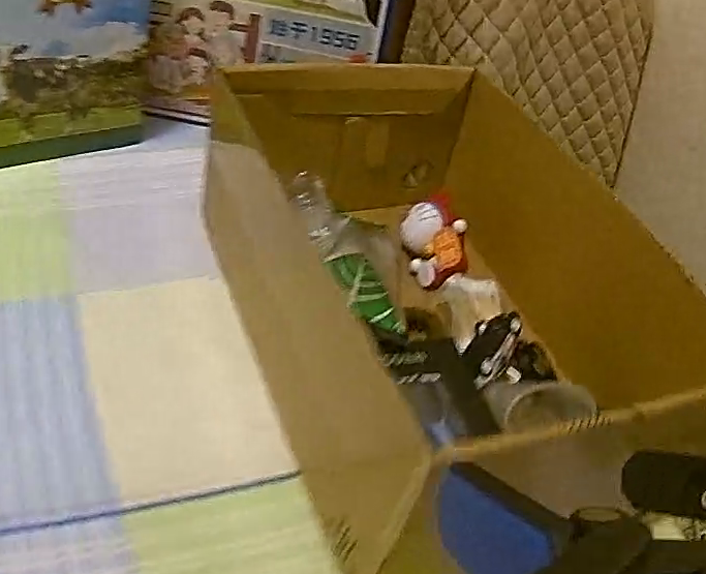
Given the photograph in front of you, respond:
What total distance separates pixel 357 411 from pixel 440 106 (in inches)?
12.95

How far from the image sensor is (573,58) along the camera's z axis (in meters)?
0.895

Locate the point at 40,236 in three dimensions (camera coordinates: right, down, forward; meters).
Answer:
(-0.227, -0.038, 0.531)

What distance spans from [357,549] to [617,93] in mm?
797

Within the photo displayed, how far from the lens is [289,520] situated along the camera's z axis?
15.74 inches

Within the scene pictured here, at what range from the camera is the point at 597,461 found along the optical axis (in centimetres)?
33.6

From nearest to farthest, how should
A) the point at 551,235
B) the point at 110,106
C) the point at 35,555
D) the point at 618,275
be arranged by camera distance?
the point at 35,555 < the point at 618,275 < the point at 551,235 < the point at 110,106

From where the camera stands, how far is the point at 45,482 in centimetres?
37.9

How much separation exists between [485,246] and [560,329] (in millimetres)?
110

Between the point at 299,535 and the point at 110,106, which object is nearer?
the point at 299,535

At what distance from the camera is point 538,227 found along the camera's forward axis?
54.9 cm

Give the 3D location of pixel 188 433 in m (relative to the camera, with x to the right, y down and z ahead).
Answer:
(-0.092, 0.084, 0.429)

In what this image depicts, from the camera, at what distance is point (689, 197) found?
37.62 inches

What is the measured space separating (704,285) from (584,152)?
238 mm

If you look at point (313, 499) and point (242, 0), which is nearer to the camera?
point (313, 499)

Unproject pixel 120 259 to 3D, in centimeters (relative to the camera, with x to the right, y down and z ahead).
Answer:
(-16.5, -2.0, 53.2)

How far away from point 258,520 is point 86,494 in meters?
0.093

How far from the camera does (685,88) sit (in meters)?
0.927

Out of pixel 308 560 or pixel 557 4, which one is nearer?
pixel 308 560

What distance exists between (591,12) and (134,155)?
0.582 meters

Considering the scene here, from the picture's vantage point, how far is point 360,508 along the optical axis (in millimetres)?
348

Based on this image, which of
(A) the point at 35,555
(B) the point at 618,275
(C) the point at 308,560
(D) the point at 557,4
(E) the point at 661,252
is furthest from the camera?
(D) the point at 557,4

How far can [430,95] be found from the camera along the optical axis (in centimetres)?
58.3
